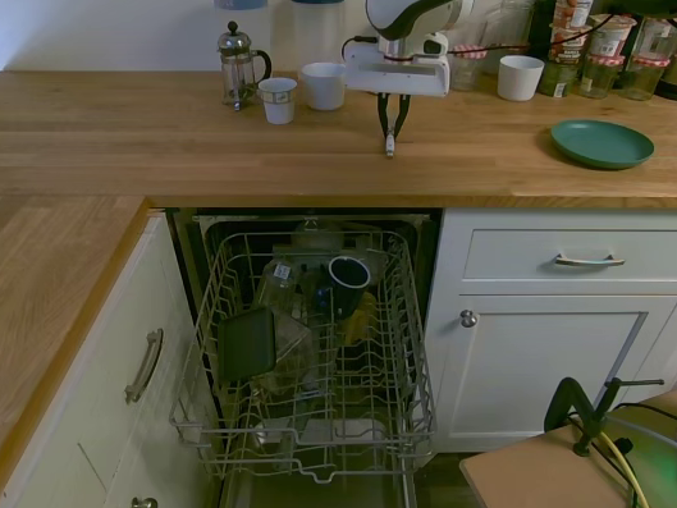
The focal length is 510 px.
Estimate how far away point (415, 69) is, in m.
0.935
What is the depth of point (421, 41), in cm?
88.6
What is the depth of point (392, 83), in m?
0.955
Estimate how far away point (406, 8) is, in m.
0.725
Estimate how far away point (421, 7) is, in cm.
70.9
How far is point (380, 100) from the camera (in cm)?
98.5
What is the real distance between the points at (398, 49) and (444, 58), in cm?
8.6
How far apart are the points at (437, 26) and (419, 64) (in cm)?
13.4
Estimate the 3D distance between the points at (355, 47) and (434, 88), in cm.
16.5
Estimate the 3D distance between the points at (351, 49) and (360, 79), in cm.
5.7
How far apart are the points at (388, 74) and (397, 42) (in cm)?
7.1
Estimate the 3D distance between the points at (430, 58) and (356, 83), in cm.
14.5
